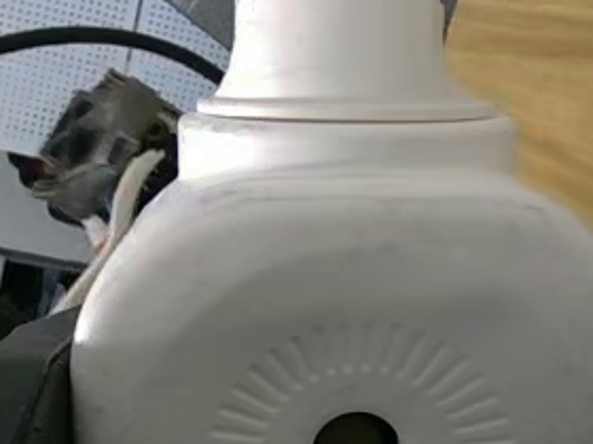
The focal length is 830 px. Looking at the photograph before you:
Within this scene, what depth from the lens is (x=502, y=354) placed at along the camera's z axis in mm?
75

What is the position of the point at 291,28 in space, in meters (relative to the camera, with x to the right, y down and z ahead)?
(-0.001, -0.019, 0.081)

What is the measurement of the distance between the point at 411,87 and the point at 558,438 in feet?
0.118

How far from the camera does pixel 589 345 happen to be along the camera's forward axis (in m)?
0.075

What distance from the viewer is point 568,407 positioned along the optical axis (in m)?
0.076

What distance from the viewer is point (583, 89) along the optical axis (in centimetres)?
54.1

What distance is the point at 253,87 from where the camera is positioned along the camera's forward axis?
85 millimetres

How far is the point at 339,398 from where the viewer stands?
0.077 metres

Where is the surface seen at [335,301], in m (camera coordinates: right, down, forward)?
(0.003, 0.007, 0.074)

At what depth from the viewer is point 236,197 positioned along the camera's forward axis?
2.94 inches

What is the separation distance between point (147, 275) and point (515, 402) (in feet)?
0.116

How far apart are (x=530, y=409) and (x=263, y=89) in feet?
0.131

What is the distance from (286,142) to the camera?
0.260ft

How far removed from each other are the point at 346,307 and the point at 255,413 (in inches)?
0.51

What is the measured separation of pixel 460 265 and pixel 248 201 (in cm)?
1.9

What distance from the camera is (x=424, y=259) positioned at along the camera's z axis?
0.073 meters

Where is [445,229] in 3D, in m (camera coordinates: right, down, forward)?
(0.013, 0.001, 0.074)
